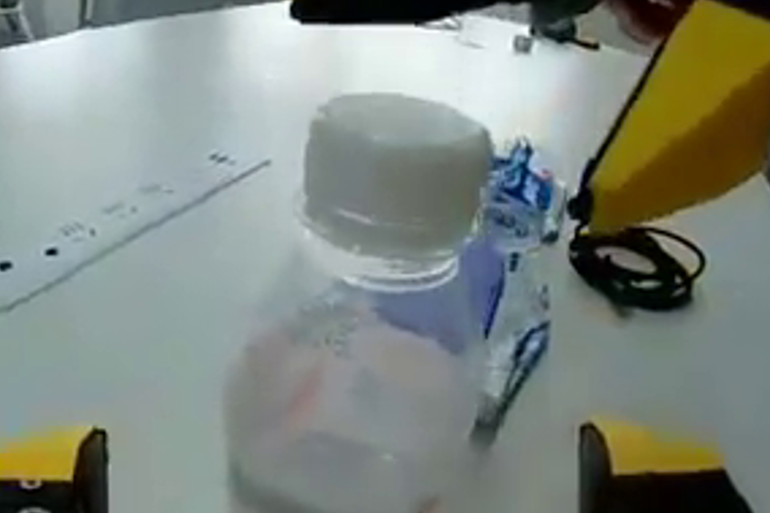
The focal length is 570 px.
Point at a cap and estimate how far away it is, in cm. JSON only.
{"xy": [397, 166], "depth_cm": 8.6}
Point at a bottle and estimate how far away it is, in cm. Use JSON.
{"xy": [356, 375], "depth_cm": 9.7}
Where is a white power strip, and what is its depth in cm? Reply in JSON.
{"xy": [31, 270], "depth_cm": 31.7}
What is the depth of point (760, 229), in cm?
51.3
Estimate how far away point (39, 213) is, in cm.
38.0
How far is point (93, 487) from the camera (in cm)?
8.7
